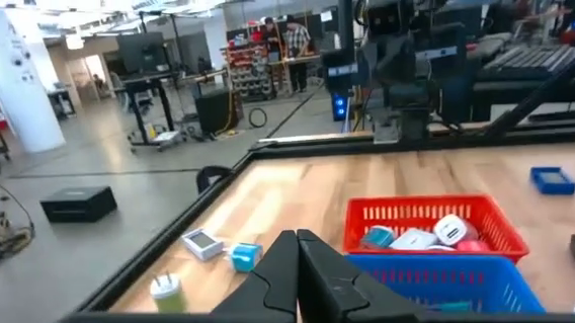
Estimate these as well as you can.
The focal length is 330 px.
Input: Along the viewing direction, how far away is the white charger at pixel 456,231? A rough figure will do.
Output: ~0.34 meters
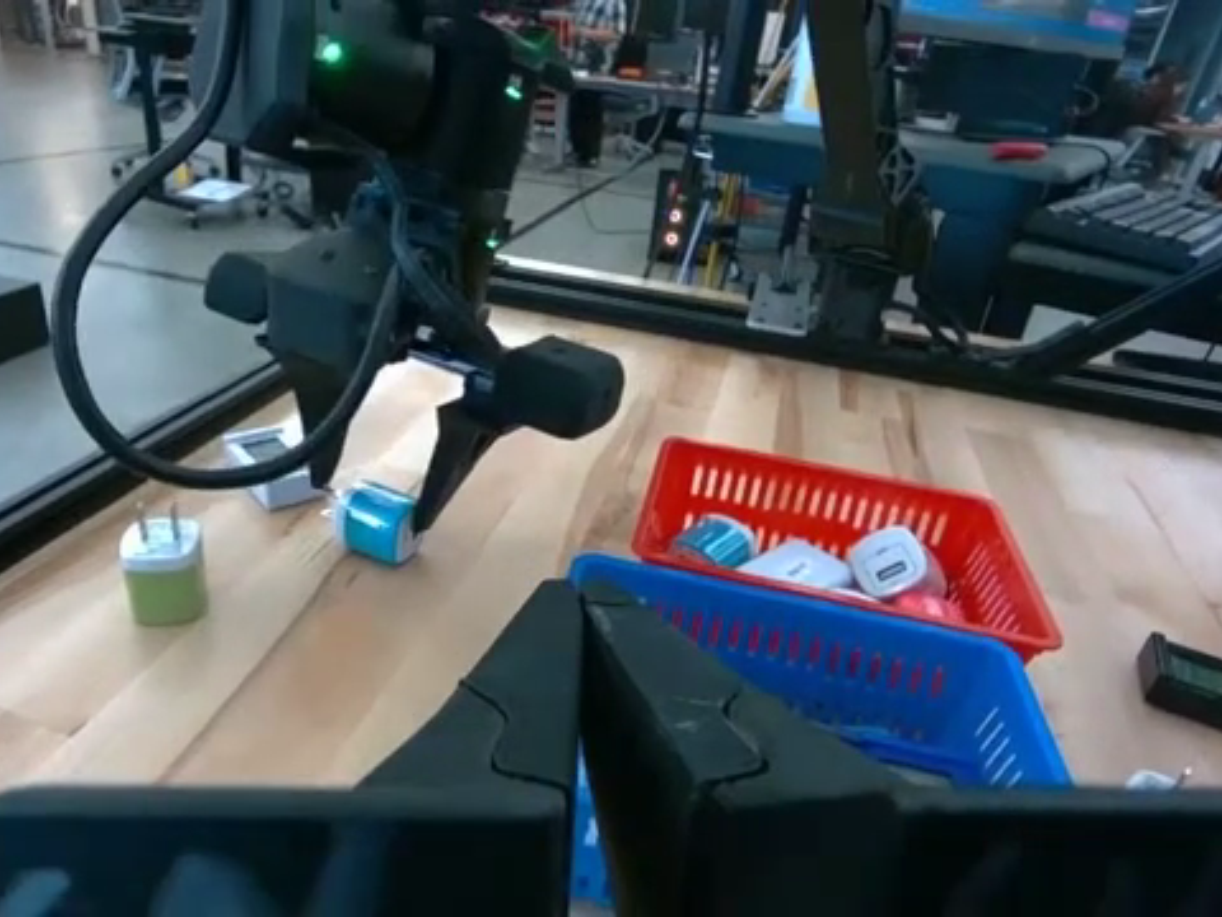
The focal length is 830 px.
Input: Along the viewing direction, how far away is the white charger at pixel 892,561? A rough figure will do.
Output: ~0.35 meters
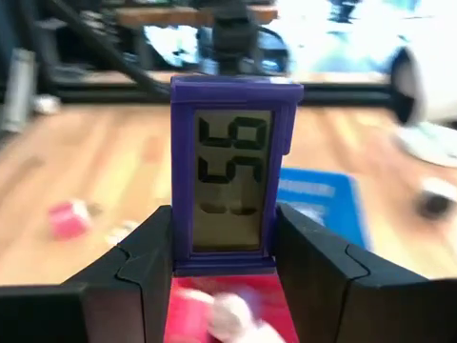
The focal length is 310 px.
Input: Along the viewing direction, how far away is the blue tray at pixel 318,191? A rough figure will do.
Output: ~0.33 meters
